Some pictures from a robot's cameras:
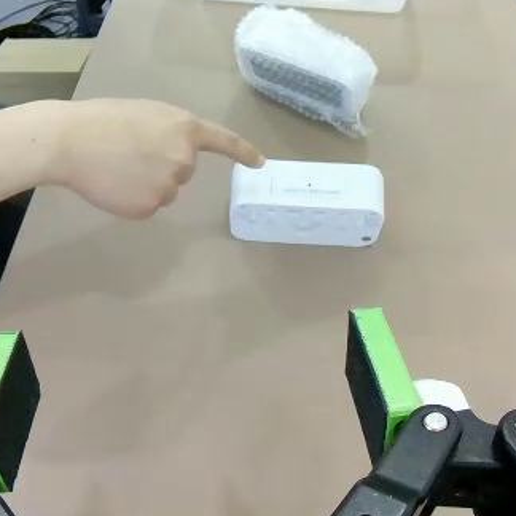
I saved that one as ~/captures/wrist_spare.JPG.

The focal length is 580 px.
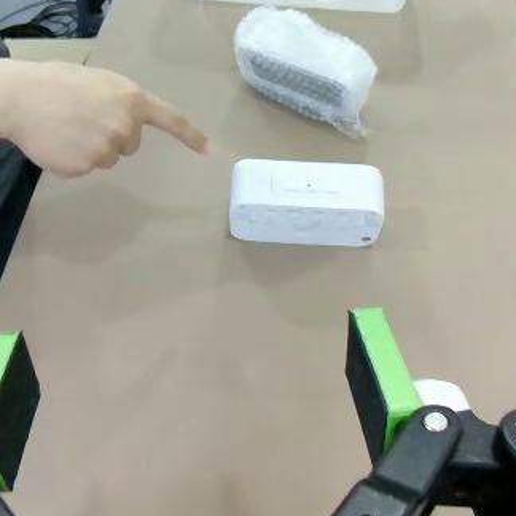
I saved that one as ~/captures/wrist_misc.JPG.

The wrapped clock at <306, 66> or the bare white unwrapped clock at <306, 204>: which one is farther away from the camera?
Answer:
the wrapped clock
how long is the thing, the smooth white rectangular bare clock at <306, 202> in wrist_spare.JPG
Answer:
13.1cm
